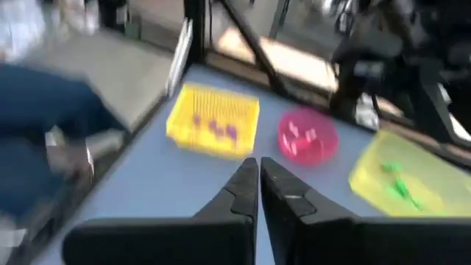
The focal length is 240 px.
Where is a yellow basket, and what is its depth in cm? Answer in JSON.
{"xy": [213, 118], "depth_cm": 49.9}
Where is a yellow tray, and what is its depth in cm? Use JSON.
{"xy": [437, 183], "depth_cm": 45.3}
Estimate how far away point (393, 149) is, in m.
0.464
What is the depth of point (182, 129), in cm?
44.3
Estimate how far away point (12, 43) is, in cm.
146.2
